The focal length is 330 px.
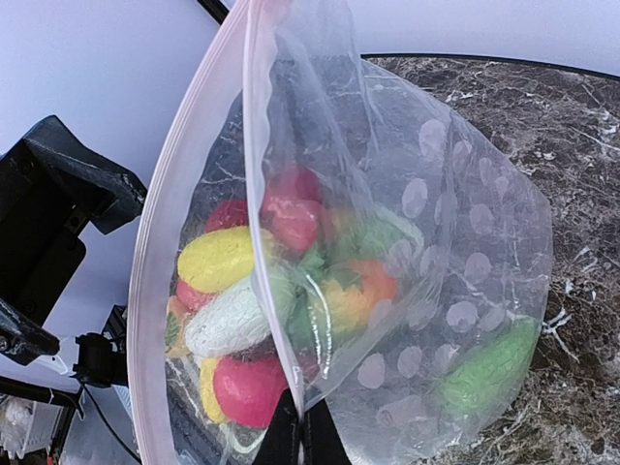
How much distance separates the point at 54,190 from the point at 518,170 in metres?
0.444

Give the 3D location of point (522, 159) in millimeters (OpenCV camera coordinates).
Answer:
(275, -92, 342)

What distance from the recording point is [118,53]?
546 mm

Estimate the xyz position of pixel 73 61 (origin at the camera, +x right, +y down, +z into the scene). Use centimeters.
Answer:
(-44.7, -33.6, 48.3)

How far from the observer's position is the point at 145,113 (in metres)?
0.633

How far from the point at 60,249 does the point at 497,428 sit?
381 millimetres

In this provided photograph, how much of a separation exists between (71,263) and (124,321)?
594mm

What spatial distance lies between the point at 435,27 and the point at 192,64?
528 millimetres

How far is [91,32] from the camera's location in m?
0.488

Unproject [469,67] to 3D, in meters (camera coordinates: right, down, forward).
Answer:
(0.269, -0.266, 0.439)

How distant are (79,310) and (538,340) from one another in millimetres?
824

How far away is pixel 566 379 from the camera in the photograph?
0.749 ft

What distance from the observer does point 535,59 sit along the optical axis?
0.387 m

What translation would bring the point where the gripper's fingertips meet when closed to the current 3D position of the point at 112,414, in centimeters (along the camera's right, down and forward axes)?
(-39.5, 32.7, 45.3)

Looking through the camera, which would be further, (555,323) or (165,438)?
(555,323)

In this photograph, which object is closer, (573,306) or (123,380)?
(573,306)

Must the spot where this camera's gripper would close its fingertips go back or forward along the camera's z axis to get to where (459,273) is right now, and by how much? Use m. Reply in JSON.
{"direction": "forward", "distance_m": 0.112}

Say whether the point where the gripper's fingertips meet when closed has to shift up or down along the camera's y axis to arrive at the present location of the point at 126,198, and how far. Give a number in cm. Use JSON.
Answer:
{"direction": "up", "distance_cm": 6.5}

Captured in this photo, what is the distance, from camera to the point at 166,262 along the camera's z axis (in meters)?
0.075

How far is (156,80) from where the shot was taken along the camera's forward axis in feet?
2.055

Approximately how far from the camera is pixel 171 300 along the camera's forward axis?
0.080 m

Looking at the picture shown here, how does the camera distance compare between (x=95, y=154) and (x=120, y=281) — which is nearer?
(x=95, y=154)

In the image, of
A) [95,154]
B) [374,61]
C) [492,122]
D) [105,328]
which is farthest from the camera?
[105,328]

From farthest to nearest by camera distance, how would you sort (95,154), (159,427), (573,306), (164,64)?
(164,64), (573,306), (95,154), (159,427)

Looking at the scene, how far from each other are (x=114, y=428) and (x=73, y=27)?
0.811m

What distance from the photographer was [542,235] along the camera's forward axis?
0.962 ft

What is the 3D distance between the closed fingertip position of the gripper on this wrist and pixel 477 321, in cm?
16.0
